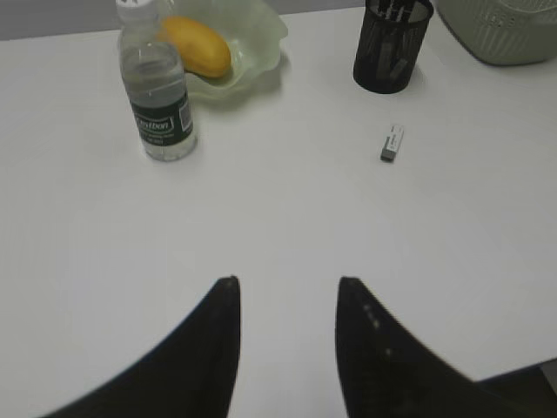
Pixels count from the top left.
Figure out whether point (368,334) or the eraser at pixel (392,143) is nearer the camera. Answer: Point (368,334).
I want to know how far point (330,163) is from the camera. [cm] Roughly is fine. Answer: 51 centimeters.
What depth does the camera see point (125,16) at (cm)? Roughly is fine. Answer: 37 centimeters.
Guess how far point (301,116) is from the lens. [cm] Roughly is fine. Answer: 56 centimeters.
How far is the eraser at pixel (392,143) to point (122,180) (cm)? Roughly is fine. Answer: 31 centimeters.
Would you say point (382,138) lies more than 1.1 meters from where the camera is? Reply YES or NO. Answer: NO.
